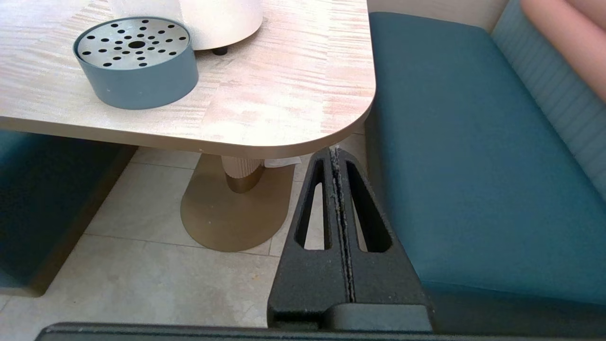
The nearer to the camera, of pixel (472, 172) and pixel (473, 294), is pixel (473, 294).
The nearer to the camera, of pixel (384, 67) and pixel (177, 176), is pixel (384, 67).
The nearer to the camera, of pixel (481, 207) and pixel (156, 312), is pixel (481, 207).
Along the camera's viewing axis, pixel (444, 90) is 94 centimetres out.
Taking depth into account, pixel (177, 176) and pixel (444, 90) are 100 centimetres apart.
